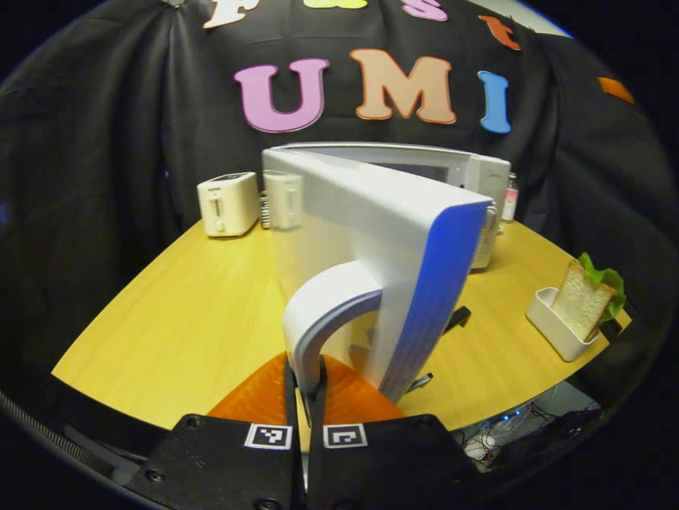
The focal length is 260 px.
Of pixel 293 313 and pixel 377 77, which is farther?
pixel 377 77

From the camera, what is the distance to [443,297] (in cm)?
8.8

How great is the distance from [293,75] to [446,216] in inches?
32.07

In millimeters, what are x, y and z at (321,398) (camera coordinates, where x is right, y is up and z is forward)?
(-6, -71, 93)

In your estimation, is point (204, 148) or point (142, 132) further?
point (204, 148)

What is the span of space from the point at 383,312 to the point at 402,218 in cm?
4.4

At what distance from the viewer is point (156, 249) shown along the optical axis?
67.3 cm

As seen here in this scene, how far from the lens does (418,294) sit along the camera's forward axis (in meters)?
0.08

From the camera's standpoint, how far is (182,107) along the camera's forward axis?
57.2 centimetres

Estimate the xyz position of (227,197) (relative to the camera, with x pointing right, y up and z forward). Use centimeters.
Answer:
(-26.1, 15.6, 53.1)

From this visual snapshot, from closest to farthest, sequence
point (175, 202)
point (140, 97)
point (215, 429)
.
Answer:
point (215, 429) < point (140, 97) < point (175, 202)

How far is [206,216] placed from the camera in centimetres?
54.8

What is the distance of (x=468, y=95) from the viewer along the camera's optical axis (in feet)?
1.94

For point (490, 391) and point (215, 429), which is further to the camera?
point (490, 391)

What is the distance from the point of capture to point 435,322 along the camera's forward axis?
9.5 cm

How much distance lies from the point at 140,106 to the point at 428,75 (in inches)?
36.13

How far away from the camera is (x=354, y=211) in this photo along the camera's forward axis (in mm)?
107

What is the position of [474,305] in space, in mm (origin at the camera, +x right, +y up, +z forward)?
(221, -91, 357)

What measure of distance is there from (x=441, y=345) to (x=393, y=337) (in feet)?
0.79

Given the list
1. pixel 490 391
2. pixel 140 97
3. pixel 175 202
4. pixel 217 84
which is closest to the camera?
pixel 490 391

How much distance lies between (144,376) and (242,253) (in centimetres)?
36.0

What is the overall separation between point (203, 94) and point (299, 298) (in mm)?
886

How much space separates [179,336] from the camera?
27.3 centimetres
